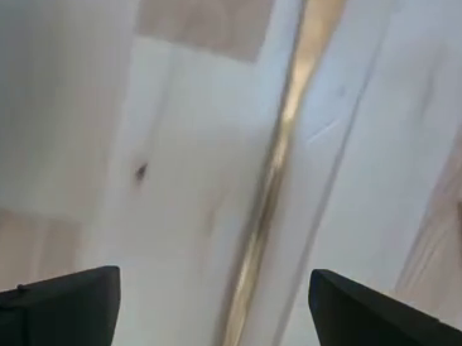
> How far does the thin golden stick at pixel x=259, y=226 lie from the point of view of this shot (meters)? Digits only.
0.169
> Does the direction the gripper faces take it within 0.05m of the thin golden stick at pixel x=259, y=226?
Yes
